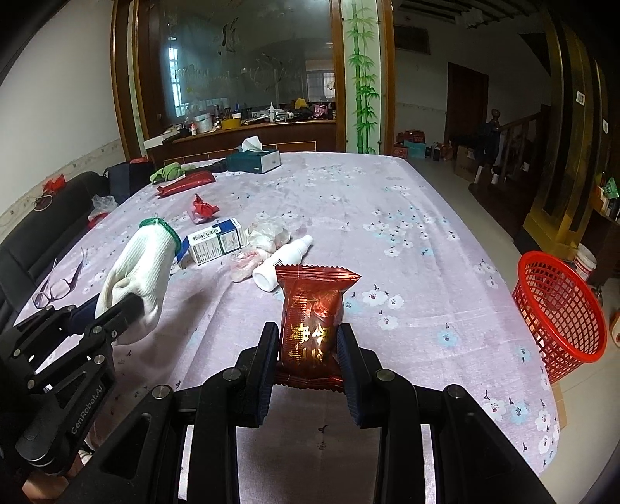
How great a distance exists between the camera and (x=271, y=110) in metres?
1.010

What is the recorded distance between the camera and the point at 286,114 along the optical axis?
3.278 feet

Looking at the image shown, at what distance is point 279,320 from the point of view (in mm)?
230

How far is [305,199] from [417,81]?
464.0 cm

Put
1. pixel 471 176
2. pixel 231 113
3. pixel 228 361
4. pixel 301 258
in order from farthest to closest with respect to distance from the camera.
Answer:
pixel 471 176
pixel 231 113
pixel 301 258
pixel 228 361

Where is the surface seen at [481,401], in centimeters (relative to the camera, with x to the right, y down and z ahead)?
(14.6, 11.0, 13.2)

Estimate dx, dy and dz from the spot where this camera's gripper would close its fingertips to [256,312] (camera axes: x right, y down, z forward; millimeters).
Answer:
(-51, 9, 110)

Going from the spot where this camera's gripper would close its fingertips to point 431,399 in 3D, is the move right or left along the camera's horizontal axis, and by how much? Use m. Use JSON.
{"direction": "right", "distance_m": 0.043}

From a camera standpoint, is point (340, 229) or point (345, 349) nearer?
point (345, 349)

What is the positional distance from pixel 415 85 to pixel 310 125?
3.886 metres

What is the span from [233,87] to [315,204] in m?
1.181

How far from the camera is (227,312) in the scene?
9.45 inches

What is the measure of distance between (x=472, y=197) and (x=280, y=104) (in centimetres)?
252.6

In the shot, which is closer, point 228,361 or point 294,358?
point 294,358

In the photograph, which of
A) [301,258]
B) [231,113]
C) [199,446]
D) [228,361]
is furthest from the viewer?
[231,113]

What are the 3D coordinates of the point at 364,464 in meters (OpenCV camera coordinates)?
(0.039, 0.132, 0.115)

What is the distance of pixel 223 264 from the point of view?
1.005 ft

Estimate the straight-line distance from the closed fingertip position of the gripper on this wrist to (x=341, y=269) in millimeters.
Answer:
41

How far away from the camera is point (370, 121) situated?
1.103 meters

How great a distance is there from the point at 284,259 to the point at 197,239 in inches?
5.11

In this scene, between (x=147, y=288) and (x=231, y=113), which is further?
(x=231, y=113)

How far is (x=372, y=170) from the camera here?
1.976 feet

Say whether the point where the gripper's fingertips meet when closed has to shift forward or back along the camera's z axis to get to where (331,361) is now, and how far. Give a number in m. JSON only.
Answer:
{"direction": "back", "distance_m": 0.026}

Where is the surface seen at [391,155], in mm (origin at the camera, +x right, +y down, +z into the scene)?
(464, -606, 1122)

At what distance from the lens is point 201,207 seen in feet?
1.230

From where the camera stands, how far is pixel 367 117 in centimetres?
109.2

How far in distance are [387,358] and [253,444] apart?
0.130 meters
